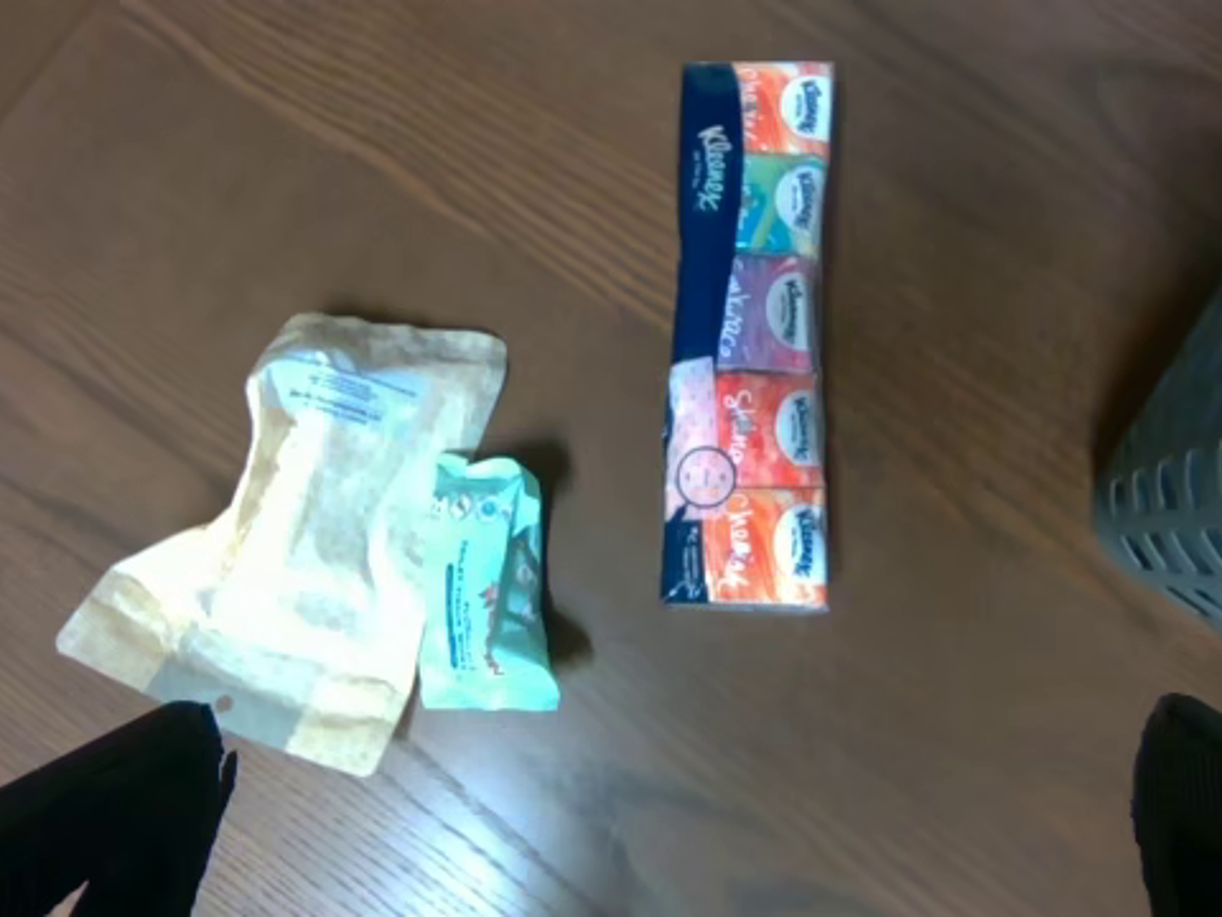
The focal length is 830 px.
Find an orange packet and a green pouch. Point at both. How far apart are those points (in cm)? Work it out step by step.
Orange packet: at (765, 536), depth ≈ 37.0 cm
Green pouch: at (487, 666), depth ≈ 38.0 cm
Offset in the image plane ≈ 13.9 cm
Depth offset = 38.0 - 37.0 = 1.0 cm
Straight-line distance = √(offset in the image plane² + depth offset²) = √(13.9² + 1.0²) = 13.9 cm
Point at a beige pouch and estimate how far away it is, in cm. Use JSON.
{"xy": [255, 620], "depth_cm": 40.2}
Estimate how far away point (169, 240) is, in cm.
47.0
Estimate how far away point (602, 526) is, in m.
0.43
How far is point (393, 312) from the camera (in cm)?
45.7
